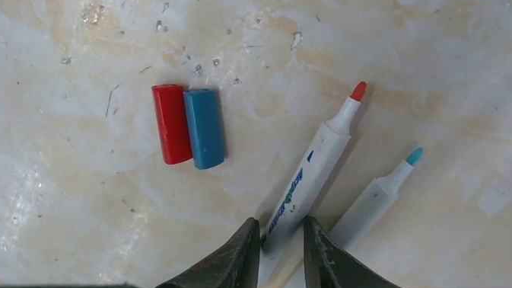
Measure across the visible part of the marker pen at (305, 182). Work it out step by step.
Real size ≈ 1.2 cm
Endpoints: (293, 176), (319, 190)
Size in the image = √((319 - 293)² + (190 - 176)²) = 30 px
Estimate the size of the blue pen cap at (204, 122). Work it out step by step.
Real size ≈ 3.1 cm
Endpoints: (199, 89), (211, 167)
Size in the image = √((211 - 199)² + (167 - 89)²) = 79 px
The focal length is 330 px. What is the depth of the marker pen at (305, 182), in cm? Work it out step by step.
Distance from the camera = focal length × real size / size in the image = 330 × 1.2 / 30 = 13.2 cm
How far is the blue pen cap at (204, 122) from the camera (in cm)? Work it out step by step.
Distance from the camera = focal length × real size / size in the image = 330 × 3.1 / 79 = 12.9 cm
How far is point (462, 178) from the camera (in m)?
0.14
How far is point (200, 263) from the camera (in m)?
0.09
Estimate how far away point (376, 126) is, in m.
0.13
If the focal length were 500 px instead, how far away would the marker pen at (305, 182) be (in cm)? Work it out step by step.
Distance from the camera = focal length × real size / size in the image = 500 × 1.2 / 30 = 20.0 cm
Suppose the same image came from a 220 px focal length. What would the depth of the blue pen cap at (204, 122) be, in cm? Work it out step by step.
Distance from the camera = focal length × real size / size in the image = 220 × 3.1 / 79 = 8.6 cm
